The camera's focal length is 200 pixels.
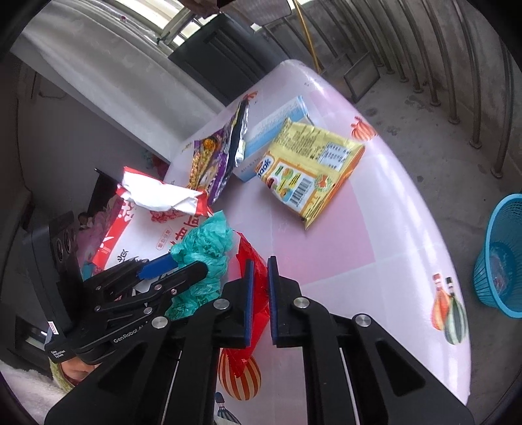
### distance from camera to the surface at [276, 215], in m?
About 0.223 m.

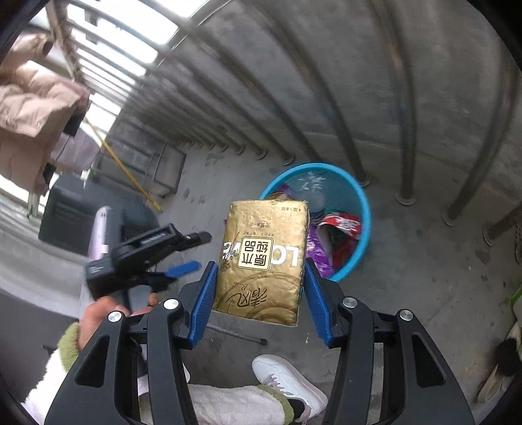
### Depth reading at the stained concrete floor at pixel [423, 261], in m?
About 0.357 m.

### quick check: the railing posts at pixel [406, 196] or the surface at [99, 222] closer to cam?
The railing posts at pixel [406, 196].

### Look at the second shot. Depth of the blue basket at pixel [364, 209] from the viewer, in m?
About 0.309 m.

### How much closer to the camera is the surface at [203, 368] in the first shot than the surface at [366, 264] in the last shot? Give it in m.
0.407 m.

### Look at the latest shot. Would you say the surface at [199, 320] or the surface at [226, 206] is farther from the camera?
The surface at [226, 206].

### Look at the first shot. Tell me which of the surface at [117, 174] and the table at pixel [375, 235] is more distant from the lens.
The surface at [117, 174].

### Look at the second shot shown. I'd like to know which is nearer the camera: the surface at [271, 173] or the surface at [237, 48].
The surface at [237, 48].

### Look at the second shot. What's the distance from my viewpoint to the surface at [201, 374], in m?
About 0.621 m.

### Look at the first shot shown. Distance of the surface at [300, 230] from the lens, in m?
About 0.191 m.

